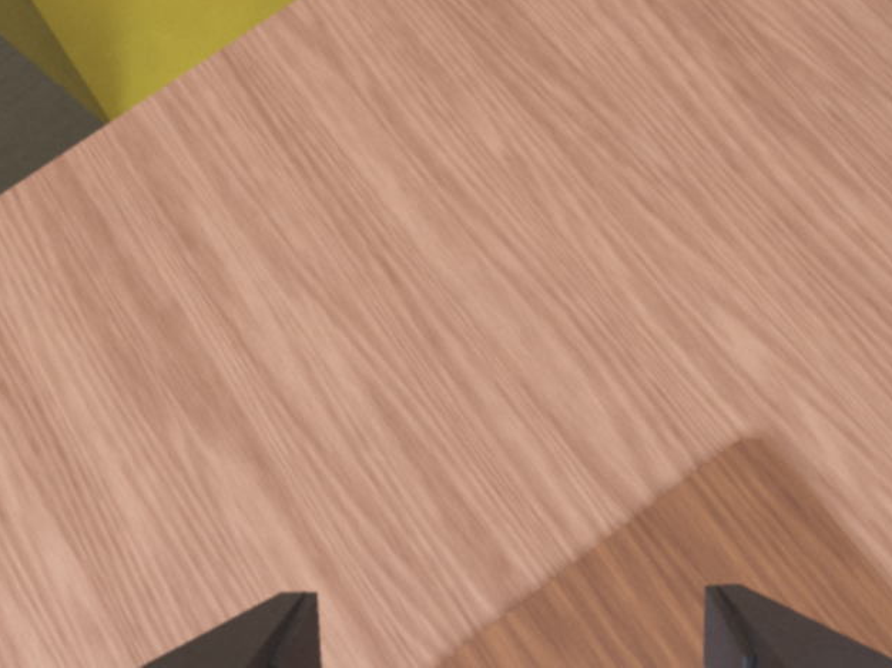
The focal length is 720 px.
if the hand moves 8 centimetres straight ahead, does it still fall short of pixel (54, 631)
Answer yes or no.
yes

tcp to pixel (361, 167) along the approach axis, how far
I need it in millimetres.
271 millimetres

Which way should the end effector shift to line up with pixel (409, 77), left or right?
left

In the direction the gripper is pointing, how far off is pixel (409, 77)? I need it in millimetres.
291 millimetres

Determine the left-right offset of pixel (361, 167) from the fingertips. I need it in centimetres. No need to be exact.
left: 8 centimetres

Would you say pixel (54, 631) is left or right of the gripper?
left

